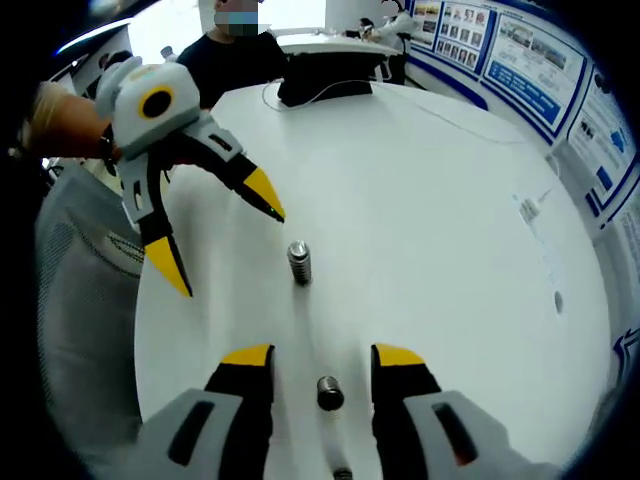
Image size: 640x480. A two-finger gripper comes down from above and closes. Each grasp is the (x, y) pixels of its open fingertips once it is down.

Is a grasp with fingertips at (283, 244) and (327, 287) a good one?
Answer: Yes

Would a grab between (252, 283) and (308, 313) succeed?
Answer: No

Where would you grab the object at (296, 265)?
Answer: [[276, 272], [323, 263]]

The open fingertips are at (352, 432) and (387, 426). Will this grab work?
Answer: No

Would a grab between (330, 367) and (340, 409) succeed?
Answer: Yes

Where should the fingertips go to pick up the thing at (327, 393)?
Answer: [[302, 390], [354, 388]]

